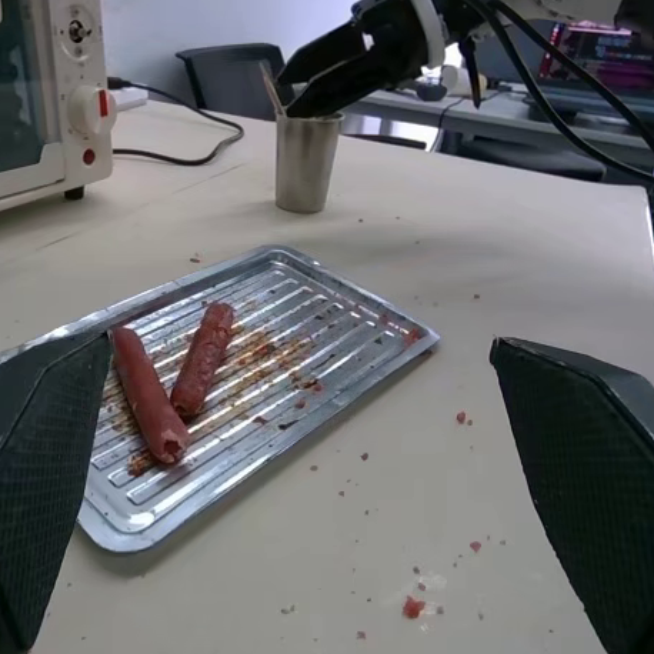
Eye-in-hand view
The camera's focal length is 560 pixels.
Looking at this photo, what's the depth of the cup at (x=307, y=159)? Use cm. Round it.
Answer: 49 cm.
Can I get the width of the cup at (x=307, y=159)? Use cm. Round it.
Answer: 5 cm.
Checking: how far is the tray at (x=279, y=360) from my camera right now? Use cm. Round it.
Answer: 30 cm.
